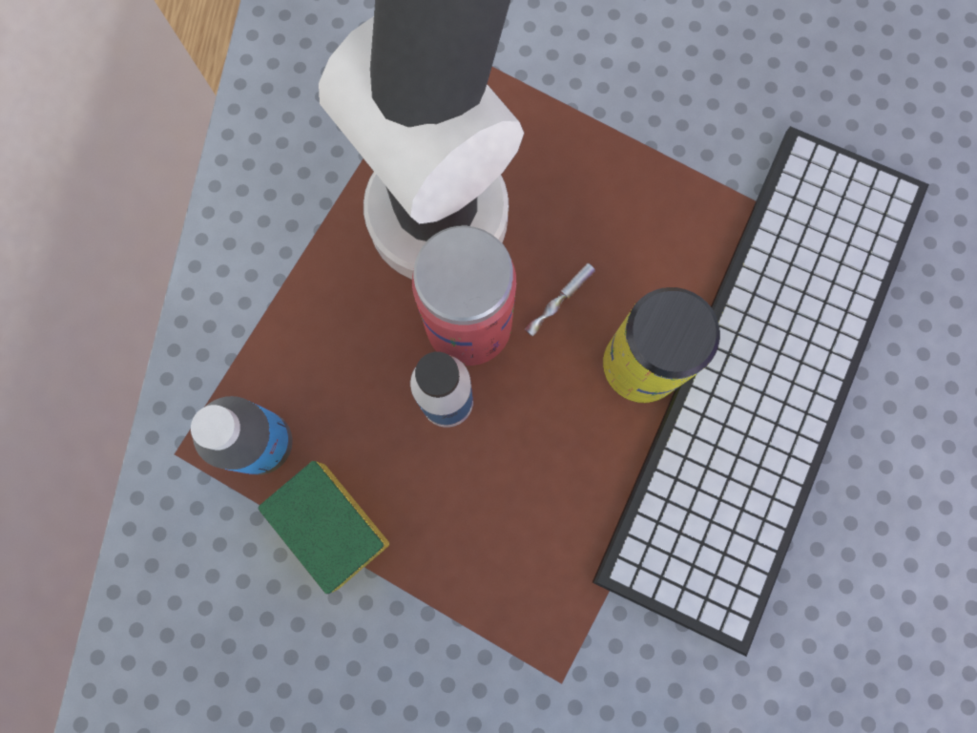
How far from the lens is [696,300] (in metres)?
0.55

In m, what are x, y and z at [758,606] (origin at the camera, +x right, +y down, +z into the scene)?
(0.212, 0.188, 0.611)

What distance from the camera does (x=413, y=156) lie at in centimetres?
47.2

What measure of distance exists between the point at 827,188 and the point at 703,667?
41.6 cm

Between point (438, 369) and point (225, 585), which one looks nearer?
point (438, 369)

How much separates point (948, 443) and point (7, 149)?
0.90 m

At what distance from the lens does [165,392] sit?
65.9 centimetres

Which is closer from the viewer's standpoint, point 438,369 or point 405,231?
point 438,369

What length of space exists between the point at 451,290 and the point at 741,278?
277 millimetres

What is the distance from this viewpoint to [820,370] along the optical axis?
64.7 centimetres

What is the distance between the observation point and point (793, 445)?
635 mm

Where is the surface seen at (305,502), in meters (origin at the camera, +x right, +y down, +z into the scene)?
(-0.141, 0.105, 0.602)

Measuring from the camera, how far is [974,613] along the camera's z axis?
623 millimetres

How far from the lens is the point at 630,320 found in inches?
21.52

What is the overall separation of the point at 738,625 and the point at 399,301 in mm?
381

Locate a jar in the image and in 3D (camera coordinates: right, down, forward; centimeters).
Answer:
[466,293], at (-1.5, -4.9, 52.2)

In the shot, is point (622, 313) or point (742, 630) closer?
point (742, 630)

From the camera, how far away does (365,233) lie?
686mm
